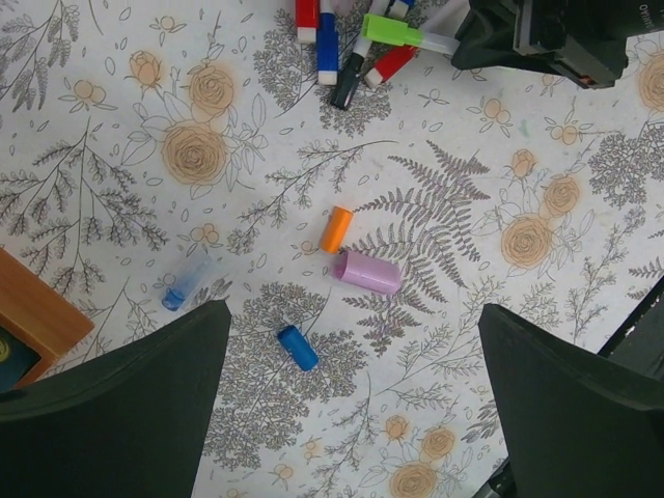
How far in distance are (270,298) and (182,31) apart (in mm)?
175

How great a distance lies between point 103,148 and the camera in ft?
0.932

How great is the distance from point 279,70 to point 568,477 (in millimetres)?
263

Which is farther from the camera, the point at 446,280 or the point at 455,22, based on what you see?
the point at 446,280

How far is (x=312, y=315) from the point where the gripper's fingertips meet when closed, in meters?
0.174

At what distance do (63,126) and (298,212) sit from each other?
0.150m

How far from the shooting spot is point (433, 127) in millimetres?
295

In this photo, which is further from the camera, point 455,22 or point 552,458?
point 455,22

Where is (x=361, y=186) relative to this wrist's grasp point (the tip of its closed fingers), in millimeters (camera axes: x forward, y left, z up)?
(152, -12, 62)

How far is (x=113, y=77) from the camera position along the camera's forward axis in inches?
10.84

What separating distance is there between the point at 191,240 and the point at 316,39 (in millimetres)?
149

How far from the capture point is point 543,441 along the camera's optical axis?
0.314ft

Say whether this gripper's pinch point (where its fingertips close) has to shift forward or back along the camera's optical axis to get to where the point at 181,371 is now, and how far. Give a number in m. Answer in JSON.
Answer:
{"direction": "back", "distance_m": 0.038}

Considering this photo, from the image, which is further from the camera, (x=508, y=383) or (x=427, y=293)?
(x=427, y=293)

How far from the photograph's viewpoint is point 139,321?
0.311 m

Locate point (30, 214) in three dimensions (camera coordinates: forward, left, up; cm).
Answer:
(29.0, 18.8, 2.2)

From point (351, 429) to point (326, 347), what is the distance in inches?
2.86

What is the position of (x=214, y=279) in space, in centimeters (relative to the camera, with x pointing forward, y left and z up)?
(30.8, 7.9, -2.1)

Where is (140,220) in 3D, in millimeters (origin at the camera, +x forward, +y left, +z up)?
(296, 123, 18)

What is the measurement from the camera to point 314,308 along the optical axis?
318 millimetres

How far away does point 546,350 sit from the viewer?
0.317 feet

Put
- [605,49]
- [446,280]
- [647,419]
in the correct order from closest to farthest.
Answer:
1. [647,419]
2. [605,49]
3. [446,280]

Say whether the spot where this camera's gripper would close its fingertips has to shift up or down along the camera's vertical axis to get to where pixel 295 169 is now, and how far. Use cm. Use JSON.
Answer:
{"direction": "up", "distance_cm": 7.2}

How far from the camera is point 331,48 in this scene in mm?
268

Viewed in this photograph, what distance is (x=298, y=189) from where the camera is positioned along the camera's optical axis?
0.298m

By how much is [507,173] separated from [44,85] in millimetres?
298

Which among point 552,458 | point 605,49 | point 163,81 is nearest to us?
point 552,458
